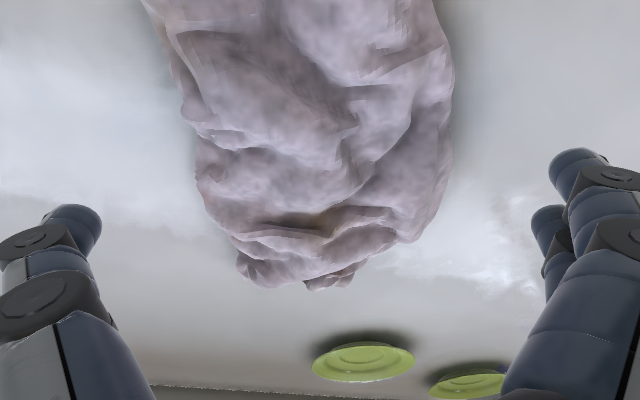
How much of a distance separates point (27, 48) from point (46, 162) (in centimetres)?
6.9

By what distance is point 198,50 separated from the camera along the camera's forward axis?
0.11 meters

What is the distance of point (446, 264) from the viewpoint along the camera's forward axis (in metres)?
0.27

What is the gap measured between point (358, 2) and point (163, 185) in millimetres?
156

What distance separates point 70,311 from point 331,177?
0.11 m

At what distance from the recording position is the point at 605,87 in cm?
15.8

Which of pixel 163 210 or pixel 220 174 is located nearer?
pixel 220 174

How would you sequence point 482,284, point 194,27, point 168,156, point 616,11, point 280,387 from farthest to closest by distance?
1. point 280,387
2. point 482,284
3. point 168,156
4. point 616,11
5. point 194,27

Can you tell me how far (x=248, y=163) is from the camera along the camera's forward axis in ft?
0.50

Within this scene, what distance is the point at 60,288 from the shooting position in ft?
0.24

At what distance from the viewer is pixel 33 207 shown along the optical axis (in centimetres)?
20.6

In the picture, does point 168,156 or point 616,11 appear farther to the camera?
point 168,156

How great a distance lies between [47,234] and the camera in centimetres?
9.7

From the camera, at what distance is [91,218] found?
11.5cm

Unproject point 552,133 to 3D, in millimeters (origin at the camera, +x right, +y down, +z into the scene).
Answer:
(132, -38, 176)

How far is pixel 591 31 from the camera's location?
139 mm

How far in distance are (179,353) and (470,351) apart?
37.8cm

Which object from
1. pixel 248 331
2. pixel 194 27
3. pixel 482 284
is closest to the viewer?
pixel 194 27

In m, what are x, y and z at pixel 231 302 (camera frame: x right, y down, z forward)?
(-0.086, 0.100, 0.303)

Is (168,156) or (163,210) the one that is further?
(163,210)

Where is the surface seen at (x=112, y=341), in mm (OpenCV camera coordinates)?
(-43, 30, 65)

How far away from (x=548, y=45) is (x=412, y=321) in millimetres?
288
